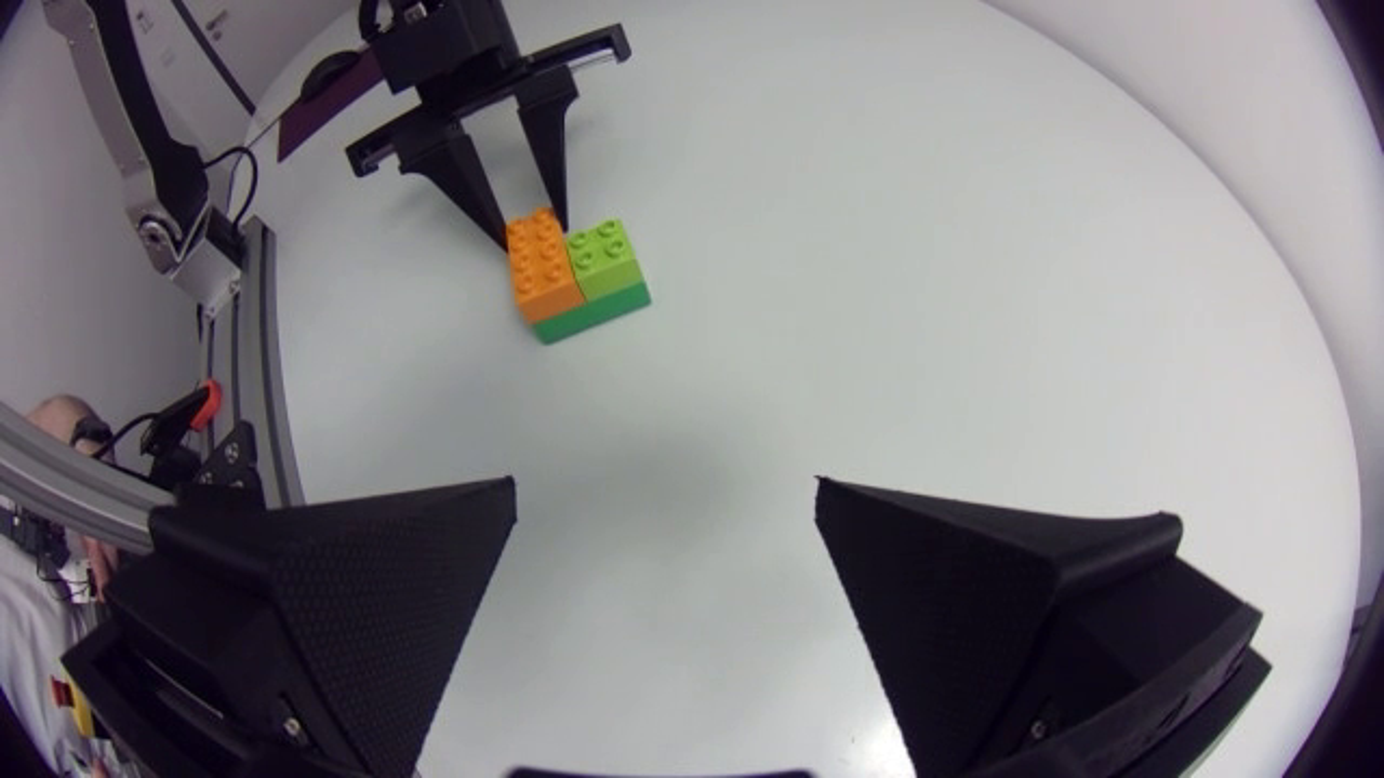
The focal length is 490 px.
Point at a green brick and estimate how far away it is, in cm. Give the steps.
Location: (621, 301)
Endpoints: (538, 335), (647, 291)
Apparent size = √((647 − 538)² + (335 − 291)²) = 118 px
Physical size ≈ 6.2 cm
Depth = focal length × physical size / apparent size = 490 × 6.2 / 118 = 25.7 cm
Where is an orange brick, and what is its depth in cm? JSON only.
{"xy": [541, 266], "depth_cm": 24.2}
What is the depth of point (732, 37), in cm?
39.1
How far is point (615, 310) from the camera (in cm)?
25.9
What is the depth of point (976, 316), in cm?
23.6
